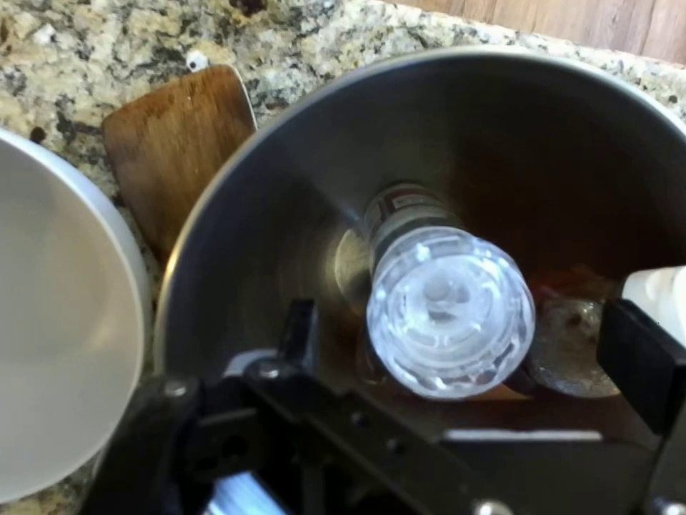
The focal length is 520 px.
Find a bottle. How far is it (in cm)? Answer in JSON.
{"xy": [451, 312], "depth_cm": 17.3}
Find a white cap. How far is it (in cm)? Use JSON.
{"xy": [670, 292], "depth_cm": 17.0}
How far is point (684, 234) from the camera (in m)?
0.190
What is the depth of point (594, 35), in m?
1.154
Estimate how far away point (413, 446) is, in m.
0.085
